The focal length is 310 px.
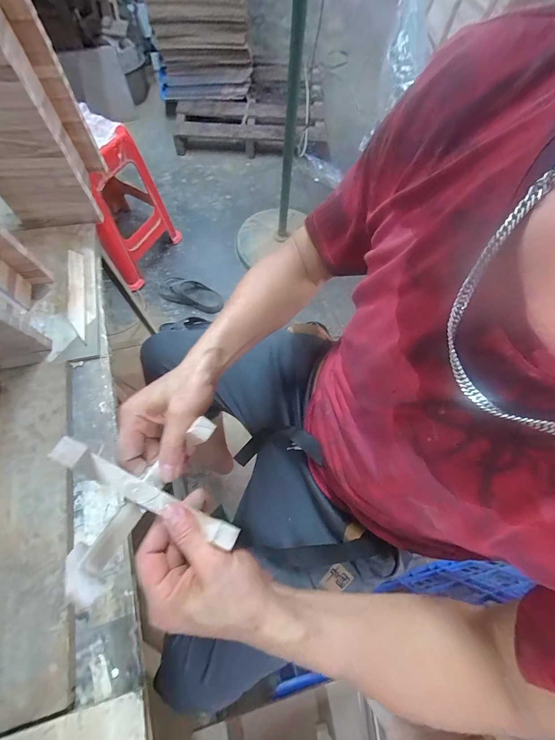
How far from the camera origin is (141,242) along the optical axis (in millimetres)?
1222

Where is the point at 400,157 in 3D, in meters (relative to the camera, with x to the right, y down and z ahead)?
(0.092, -0.158, 0.233)

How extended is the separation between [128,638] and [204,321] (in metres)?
1.006

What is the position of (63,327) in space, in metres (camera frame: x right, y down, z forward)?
(-0.370, -0.073, 0.543)

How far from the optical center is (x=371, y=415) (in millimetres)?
287

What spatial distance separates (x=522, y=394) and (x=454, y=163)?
0.149 meters

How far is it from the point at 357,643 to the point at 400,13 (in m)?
1.729

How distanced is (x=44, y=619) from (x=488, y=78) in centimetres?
67.4

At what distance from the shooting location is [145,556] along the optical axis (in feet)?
0.889

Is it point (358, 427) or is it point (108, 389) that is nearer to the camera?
point (358, 427)

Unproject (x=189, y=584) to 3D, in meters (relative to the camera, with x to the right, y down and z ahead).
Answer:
(-0.072, 0.177, 0.259)

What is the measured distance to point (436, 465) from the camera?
21.8 centimetres

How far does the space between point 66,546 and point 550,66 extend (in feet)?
2.101

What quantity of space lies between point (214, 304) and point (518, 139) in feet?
3.964

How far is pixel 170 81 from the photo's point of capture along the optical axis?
1397 mm

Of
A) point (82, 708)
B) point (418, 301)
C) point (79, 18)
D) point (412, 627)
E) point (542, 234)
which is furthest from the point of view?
point (79, 18)

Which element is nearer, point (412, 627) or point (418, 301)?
point (418, 301)

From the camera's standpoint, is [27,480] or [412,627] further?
[27,480]

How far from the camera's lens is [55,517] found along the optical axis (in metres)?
0.435

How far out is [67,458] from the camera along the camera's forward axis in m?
0.233

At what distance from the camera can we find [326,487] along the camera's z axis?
45.2 centimetres

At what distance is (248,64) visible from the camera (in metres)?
1.429

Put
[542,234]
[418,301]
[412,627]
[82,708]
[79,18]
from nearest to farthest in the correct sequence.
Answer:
[542,234] < [418,301] < [412,627] < [82,708] < [79,18]
